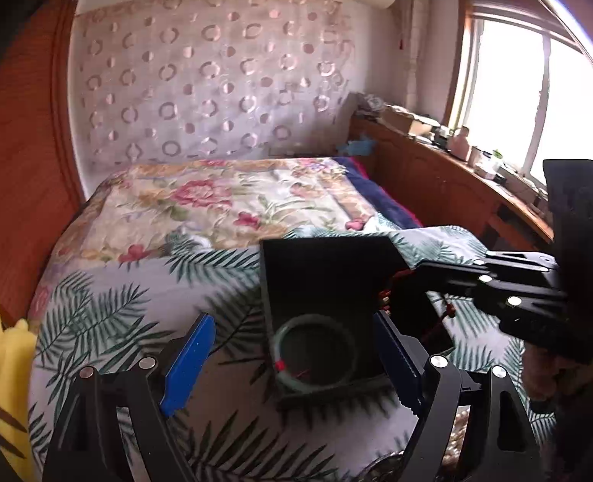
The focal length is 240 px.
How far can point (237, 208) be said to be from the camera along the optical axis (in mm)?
851

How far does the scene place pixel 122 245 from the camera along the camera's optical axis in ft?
1.942

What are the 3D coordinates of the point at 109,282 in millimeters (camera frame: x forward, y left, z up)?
(196, 207, -43)

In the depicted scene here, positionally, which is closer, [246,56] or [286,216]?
[286,216]

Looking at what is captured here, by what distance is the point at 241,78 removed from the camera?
1.460 metres

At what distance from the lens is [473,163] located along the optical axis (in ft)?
3.761

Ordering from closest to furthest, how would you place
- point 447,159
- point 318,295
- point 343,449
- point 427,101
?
point 343,449, point 318,295, point 447,159, point 427,101

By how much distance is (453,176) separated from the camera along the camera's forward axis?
3.753ft

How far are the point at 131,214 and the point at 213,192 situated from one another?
359 millimetres

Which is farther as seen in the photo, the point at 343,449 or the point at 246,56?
the point at 246,56

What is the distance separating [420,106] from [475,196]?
1108 millimetres

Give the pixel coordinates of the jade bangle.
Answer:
(313, 352)

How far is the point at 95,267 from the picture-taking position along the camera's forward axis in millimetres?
208

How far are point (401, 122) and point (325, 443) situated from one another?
6.065 ft

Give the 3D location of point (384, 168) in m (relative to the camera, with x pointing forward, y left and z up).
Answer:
(1.696, -0.688, 0.576)

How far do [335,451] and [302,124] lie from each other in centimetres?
207.8

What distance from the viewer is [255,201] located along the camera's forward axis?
35.89 inches

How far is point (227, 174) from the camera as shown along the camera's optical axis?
1.099m
